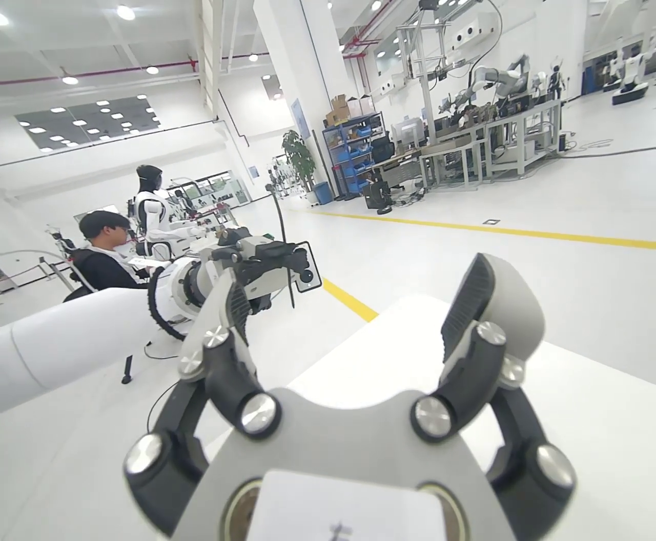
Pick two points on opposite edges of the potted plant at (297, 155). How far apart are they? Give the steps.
True span ~ 128.7 cm
Opposite edges: (286, 133), (313, 184)
Span in the image = sqrt((313 - 286)**2 + (184 - 133)**2) = 58 px
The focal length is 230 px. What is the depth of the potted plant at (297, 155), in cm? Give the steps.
Depth = focal length * true span / span in the image = 230 * 128.7 / 58 = 510.4 cm
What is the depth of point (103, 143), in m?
5.125
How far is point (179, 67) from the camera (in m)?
5.600
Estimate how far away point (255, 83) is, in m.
6.109
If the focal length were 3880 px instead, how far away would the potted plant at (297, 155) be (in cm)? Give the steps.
Depth = focal length * true span / span in the image = 3880 * 128.7 / 58 = 8609.6 cm
